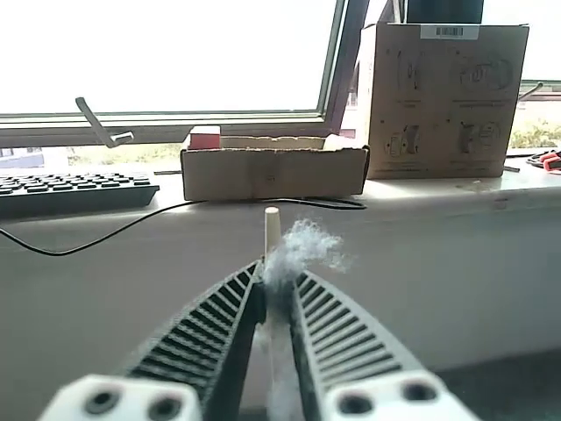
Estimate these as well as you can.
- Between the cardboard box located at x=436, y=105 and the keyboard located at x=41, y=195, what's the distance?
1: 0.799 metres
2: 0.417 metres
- 2
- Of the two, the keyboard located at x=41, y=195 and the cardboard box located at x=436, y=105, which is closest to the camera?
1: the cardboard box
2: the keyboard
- 2
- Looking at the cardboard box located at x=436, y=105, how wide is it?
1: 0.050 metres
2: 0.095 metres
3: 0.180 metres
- 3
